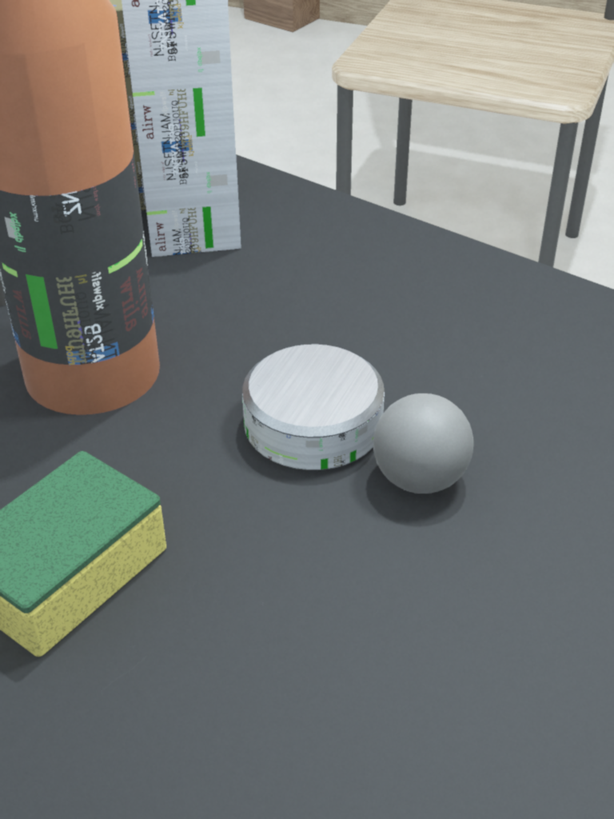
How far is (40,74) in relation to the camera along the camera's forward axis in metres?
0.52

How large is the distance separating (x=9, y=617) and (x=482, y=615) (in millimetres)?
238

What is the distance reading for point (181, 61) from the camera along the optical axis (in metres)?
0.71

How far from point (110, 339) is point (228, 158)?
0.19 metres

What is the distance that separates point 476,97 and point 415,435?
126.0 centimetres

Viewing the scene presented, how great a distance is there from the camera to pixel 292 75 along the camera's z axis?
2.86 meters

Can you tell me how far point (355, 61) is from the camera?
1800mm

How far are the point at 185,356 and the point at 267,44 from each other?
2516 mm

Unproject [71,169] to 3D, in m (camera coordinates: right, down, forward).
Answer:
(-0.124, -0.127, 0.560)

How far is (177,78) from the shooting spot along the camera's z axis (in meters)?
0.72

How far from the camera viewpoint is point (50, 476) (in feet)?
1.86

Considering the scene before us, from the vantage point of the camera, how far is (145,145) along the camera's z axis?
744 millimetres

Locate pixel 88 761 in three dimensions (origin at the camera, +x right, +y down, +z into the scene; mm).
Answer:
(-100, 161, 486)

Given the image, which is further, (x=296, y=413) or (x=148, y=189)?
(x=148, y=189)

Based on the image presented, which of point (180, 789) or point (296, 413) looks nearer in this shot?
point (180, 789)

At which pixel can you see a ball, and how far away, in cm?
(423, 443), 57.6 cm

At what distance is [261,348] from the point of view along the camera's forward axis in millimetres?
718

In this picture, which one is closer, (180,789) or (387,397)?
(180,789)

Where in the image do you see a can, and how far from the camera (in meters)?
(312, 407), 0.618 meters
